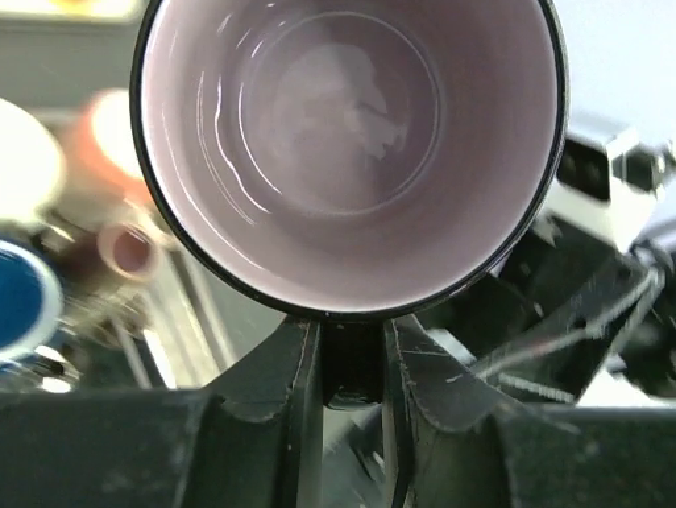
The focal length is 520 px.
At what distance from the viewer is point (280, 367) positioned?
0.294 feet

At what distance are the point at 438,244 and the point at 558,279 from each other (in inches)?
7.62

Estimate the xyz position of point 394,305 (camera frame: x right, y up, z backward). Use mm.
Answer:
(12, -11, -112)

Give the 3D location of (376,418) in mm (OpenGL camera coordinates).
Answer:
(45, -194, -611)

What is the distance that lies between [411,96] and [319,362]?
7.2 cm

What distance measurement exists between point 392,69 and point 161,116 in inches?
2.33

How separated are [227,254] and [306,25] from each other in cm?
5.9

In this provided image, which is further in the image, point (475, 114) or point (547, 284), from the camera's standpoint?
point (547, 284)

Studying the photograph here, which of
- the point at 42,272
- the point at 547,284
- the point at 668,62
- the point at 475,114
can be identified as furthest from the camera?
the point at 668,62

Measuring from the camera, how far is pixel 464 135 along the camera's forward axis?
126 mm

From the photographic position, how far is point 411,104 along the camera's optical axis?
0.435 ft

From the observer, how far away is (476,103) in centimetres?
12.1

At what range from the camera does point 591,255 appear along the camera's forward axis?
0.27 meters

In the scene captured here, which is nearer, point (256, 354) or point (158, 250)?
point (256, 354)

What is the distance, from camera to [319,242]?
133mm

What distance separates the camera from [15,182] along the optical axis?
0.32 meters

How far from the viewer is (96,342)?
0.41 meters

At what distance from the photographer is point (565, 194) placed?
0.975ft

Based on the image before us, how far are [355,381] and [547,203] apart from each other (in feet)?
0.75

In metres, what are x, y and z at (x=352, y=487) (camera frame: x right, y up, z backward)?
(0.016, -0.247, -0.552)

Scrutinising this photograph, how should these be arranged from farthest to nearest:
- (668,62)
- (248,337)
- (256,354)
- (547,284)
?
(668,62)
(248,337)
(547,284)
(256,354)

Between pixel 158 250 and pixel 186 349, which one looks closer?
pixel 158 250

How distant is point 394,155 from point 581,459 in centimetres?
11.3
